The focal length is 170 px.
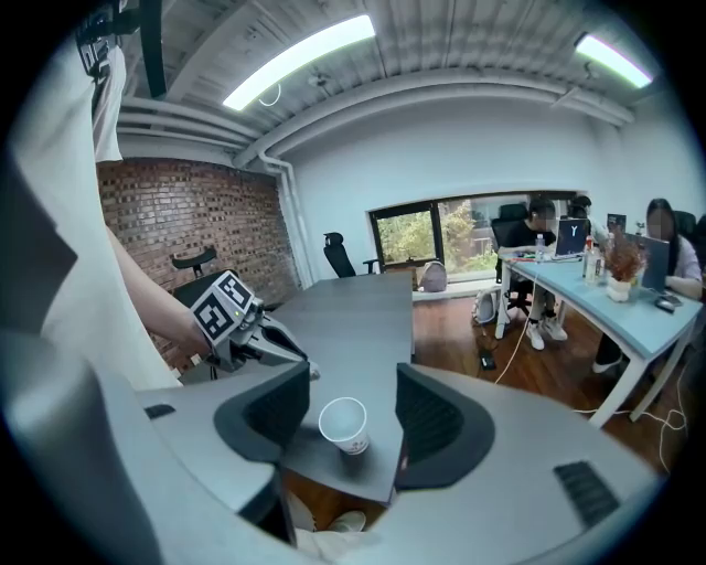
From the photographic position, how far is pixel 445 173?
169.0 centimetres

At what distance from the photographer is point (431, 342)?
1.404 meters

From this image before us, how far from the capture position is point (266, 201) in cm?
214.8

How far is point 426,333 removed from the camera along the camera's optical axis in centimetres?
154.2

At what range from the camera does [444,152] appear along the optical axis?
5.231 ft

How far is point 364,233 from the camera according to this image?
2.257 metres

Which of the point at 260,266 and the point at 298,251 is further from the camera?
the point at 298,251

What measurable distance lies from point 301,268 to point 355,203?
4.114ft

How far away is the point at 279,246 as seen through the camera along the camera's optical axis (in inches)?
93.89

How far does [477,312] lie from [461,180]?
1582mm

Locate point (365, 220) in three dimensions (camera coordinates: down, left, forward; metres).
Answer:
(-0.826, -0.168, 2.185)

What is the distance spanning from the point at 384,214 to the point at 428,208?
1.993 feet

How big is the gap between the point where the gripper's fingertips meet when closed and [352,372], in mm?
347

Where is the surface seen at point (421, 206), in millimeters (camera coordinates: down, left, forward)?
(-992, -920, 2035)

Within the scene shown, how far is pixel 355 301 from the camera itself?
84.4 centimetres

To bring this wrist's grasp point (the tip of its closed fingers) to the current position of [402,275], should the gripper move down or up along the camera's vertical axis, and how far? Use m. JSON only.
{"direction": "up", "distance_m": 0.090}

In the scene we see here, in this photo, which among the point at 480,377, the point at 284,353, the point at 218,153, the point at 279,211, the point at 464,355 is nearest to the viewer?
the point at 284,353

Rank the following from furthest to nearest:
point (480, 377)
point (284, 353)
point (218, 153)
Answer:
1. point (218, 153)
2. point (480, 377)
3. point (284, 353)

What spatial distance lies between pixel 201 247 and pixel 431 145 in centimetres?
283.6

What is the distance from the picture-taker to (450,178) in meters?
1.692

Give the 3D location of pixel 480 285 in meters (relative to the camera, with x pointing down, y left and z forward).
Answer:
(0.061, -1.745, 1.964)

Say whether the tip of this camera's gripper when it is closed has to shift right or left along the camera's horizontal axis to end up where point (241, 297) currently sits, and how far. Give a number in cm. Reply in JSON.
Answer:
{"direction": "left", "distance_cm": 16.4}

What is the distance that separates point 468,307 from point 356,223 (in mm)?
1792

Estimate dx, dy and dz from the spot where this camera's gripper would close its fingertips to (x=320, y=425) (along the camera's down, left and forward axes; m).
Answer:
(0.164, 0.042, 0.094)

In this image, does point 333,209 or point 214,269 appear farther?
point 333,209

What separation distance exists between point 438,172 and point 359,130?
46.04 inches

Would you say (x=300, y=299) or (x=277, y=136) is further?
(x=277, y=136)
